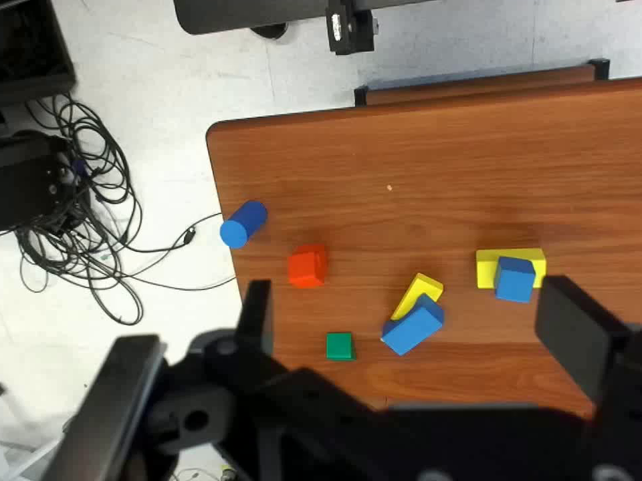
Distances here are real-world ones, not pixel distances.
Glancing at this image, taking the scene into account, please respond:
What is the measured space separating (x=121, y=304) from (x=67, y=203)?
40.4 cm

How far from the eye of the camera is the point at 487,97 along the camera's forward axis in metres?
0.437

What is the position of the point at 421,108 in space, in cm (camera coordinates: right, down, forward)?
(9.2, -12.1, 45.0)

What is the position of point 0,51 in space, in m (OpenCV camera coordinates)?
(-0.790, -0.466, 1.217)

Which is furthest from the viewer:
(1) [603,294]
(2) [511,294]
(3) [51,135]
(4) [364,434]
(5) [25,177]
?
(3) [51,135]

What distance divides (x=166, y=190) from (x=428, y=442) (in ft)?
4.844

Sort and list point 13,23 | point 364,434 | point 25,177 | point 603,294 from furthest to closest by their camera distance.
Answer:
point 25,177 → point 13,23 → point 603,294 → point 364,434

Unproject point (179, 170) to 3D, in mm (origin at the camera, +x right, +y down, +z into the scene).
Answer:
(-408, -202, 1418)

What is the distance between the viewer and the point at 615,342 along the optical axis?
124 millimetres

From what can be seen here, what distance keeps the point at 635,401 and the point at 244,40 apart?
125.1 centimetres

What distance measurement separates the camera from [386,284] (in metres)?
0.538

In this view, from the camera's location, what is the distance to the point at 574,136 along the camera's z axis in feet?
1.408

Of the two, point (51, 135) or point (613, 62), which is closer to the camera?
point (613, 62)

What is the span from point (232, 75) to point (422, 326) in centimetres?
97.2

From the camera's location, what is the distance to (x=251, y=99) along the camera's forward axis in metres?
1.262

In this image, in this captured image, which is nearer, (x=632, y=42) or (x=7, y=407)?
(x=632, y=42)

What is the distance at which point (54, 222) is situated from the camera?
5.243 ft

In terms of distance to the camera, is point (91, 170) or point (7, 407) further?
point (7, 407)

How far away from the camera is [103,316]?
176.9 cm

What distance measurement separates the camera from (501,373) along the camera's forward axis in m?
0.552

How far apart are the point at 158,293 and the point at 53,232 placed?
0.400 metres

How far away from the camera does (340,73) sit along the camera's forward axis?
1.182 meters

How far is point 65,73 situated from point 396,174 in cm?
123.7
